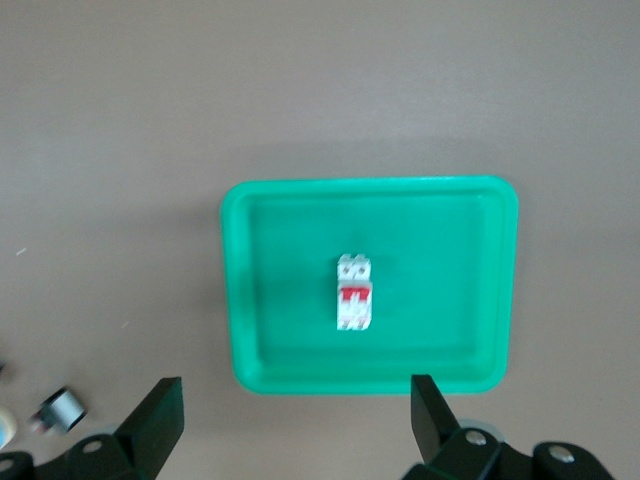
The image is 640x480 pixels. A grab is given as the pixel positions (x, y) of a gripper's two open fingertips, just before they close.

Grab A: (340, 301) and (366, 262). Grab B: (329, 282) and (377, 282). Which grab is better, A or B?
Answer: B

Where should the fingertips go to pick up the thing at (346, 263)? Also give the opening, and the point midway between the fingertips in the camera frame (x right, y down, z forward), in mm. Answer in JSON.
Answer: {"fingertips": [[328, 294], [378, 294]], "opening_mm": 56, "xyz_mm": [35, 60, 443]}

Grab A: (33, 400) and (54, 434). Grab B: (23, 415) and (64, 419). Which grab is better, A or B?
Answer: A

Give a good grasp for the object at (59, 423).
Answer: [[44, 383], [80, 434]]

